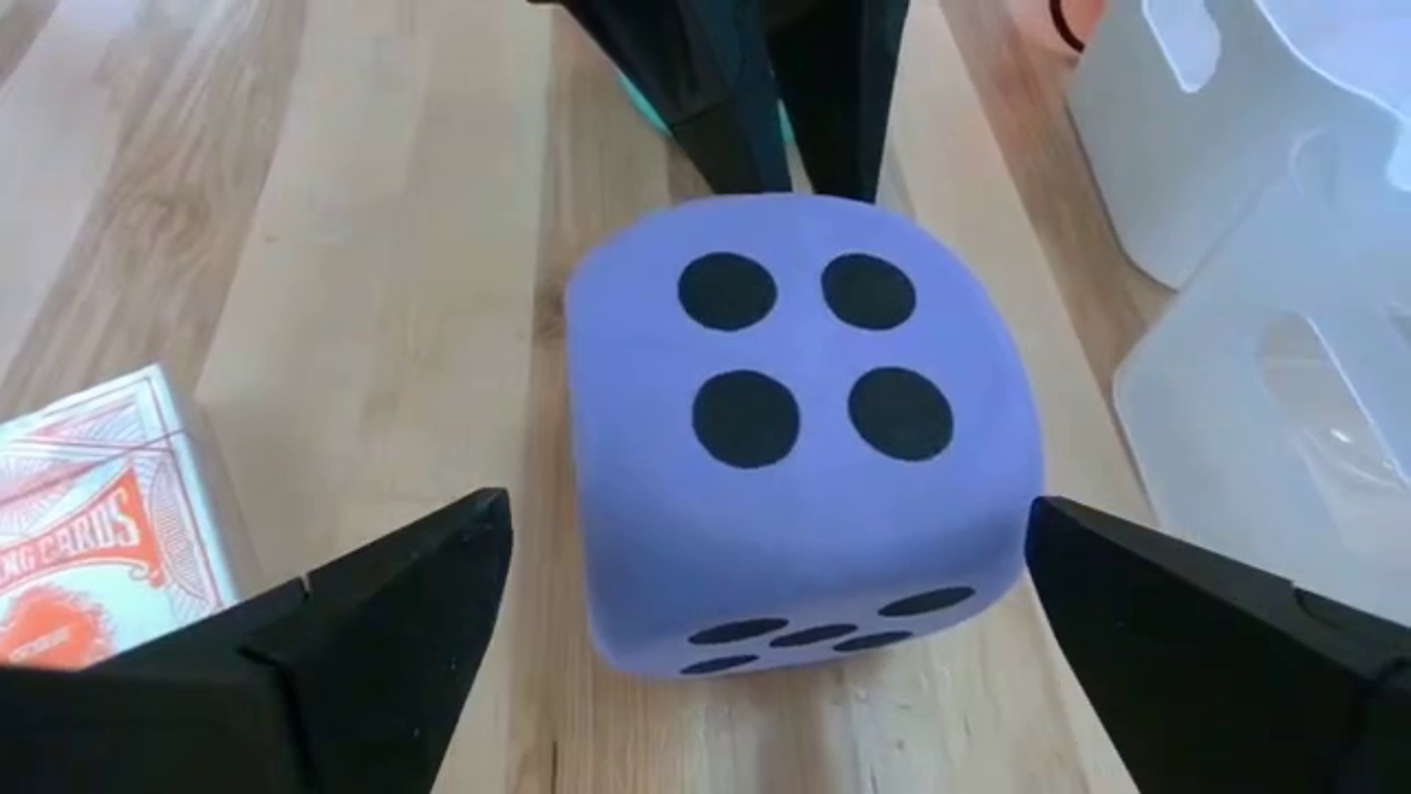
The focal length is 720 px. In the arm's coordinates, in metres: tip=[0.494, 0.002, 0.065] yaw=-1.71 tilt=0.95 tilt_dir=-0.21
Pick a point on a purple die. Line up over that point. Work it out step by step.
Purple die: at (805, 420)
Going straight down, the gripper lands at: (776, 521)
Error right in the image: about 0.004 m
Error up in the image: about 0.016 m
Image right, in the arm's axes = (cos(yaw), sin(yaw)) = (cos(-1.71), sin(-1.71)) = (-0.139, -0.990)
Image up, in the arm's axes = (-sin(yaw), cos(yaw)) = (0.990, -0.139)
Move = error right * image right + error up * image up = 0.004 * (-0.139, -0.990) + 0.016 * (0.990, -0.139) = (0.015, -0.006) m
New position = tip + move = (0.494, 0.002) + (0.015, -0.006) = (0.509, -0.004) m
Distance to move = sqrt(0.015^2 + (-0.006)^2) = 0.016 m
Already lined up (within 0.02 m)? 0.016 < 0.02, so yes
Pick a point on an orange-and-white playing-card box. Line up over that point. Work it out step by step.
Orange-and-white playing-card box: at (124, 548)
Going straight down, the gripper lands at: (776, 521)
Error right in the image: about -0.129 m
Error up in the image: about 0.011 m, ignoring height (the point only appears below the landing spot because of the viewpoint)
Image right, in the arm's axes = (cos(yaw), sin(yaw)) = (cos(-1.71), sin(-1.71)) = (-0.139, -0.990)
Image up, in the arm's axes = (-sin(yaw), cos(yaw)) = (0.990, -0.139)
Move = error right * image right + error up * image up = -0.129 * (-0.139, -0.990) + 0.011 * (0.990, -0.139) = (0.029, 0.126) m
New position = tip + move = (0.494, 0.002) + (0.029, 0.126) = (0.523, 0.128) m
Distance to move = sqrt(0.029^2 + 0.126^2) = 0.129 m
Already lined up (within 0.02 m)? 0.129 >= 0.02, so no
